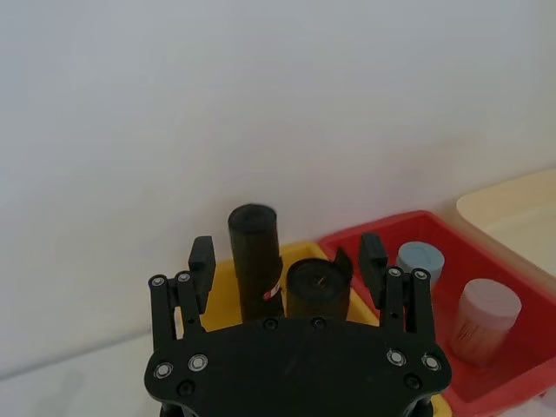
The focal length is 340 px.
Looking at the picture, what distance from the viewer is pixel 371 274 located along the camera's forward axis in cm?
15.6

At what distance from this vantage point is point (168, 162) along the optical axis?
30.6 centimetres

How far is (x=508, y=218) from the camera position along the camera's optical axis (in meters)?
0.565

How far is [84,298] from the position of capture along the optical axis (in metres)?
0.343

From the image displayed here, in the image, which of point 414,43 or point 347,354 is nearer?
point 347,354

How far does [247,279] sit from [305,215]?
0.123m

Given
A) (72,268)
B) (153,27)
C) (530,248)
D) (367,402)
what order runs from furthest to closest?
(530,248) > (72,268) > (153,27) > (367,402)

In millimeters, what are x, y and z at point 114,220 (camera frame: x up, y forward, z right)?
(-10, 312, -149)

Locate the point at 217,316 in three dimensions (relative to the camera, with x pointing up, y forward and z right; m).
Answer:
(-0.124, 0.395, -0.069)

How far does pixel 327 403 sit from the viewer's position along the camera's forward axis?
0.094 m

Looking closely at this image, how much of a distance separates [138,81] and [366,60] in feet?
0.735

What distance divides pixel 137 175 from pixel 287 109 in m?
0.154

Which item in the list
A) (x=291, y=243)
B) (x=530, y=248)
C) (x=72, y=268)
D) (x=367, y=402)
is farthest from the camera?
(x=530, y=248)

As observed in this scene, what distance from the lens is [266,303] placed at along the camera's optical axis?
34.3 cm

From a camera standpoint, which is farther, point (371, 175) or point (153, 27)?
point (371, 175)

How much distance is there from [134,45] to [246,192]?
0.167 m

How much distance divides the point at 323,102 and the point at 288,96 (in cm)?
4.2

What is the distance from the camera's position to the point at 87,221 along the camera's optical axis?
0.993ft

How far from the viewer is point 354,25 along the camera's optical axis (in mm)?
325

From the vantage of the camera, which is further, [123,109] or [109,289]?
[109,289]

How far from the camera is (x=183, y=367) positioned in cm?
10.8

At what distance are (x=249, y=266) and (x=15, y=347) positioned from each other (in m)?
0.251

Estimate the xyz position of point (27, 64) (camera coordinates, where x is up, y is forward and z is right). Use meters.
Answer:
(0.099, 0.230, -0.170)
